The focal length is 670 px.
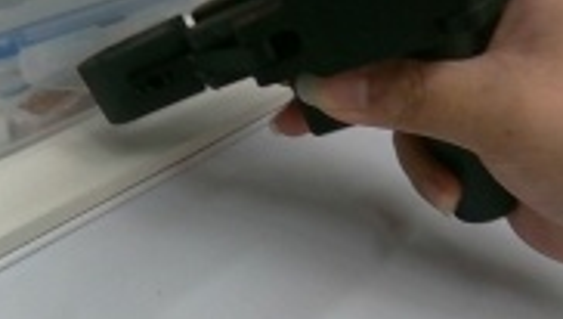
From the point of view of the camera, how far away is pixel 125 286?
0.720ft

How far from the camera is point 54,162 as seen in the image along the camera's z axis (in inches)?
9.57

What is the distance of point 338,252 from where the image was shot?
262 millimetres

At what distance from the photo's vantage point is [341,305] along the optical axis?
23.9cm

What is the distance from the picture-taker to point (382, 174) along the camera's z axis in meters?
0.313

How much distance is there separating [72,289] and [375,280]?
4.39 inches

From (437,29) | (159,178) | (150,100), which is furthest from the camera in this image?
(159,178)

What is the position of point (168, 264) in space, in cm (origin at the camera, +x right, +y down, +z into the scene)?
(-4.0, 3.7, 23.3)

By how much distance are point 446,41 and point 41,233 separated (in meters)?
0.144

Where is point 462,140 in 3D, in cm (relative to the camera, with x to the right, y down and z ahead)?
(5.3, -0.5, 21.1)

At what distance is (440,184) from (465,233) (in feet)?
0.214

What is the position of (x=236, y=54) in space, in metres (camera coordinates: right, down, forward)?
(-0.014, -0.032, 0.207)

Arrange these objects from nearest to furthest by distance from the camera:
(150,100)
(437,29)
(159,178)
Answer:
1. (437,29)
2. (150,100)
3. (159,178)

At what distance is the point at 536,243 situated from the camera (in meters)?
0.241

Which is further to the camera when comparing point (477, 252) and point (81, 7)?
point (477, 252)

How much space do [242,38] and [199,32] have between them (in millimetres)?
19

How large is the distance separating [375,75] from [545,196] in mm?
65

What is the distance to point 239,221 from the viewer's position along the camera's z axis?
0.262 metres

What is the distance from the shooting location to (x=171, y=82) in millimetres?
223

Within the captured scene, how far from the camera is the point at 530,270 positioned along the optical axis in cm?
28.4

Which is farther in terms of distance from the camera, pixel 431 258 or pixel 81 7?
pixel 431 258

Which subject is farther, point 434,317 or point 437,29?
point 434,317

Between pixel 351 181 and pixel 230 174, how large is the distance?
5.5 cm
